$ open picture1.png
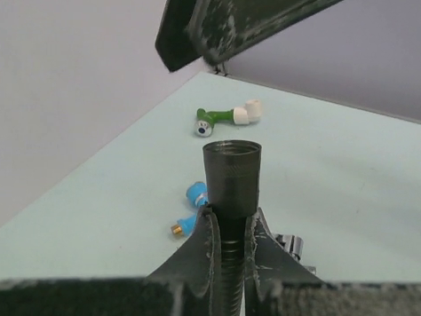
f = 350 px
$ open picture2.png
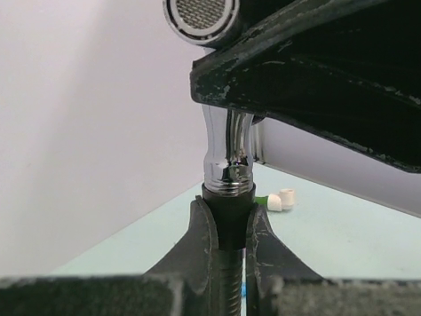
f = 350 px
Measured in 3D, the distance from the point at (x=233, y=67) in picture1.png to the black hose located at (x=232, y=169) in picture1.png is 90 centimetres.
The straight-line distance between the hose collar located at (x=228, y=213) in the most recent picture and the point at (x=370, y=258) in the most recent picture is 58 centimetres.
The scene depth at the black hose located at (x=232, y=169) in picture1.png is 13 centimetres.
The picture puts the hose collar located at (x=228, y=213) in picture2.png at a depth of 14 centimetres.
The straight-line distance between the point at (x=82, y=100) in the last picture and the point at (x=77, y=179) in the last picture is 15 centimetres.
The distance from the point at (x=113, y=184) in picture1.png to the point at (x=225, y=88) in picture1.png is 37 centimetres.
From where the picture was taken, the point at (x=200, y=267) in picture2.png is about 9 centimetres away.
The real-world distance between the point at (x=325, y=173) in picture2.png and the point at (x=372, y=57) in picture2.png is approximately 86 centimetres.
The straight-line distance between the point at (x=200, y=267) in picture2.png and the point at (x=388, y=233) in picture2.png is 69 centimetres.
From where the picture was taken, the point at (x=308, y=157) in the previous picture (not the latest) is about 65 centimetres away.
